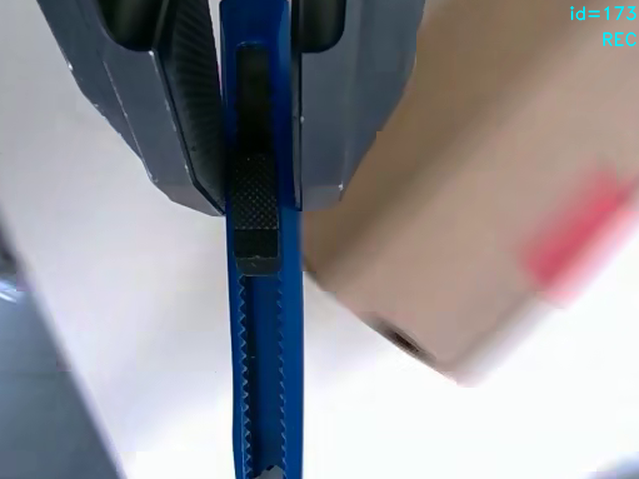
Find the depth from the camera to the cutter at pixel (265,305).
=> Roughly 101 millimeters from the viewpoint.
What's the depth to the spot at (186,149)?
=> Approximately 69 millimeters.
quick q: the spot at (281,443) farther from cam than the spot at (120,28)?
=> Yep.
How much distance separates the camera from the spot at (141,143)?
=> Maybe 68 millimeters.
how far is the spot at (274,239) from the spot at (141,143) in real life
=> Estimated: 31 millimeters.
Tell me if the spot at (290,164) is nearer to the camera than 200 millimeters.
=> Yep.
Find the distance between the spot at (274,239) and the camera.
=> 90 millimeters, roughly.
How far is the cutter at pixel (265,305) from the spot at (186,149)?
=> Just about 42 millimeters.
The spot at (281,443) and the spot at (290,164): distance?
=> The distance is about 62 millimeters.
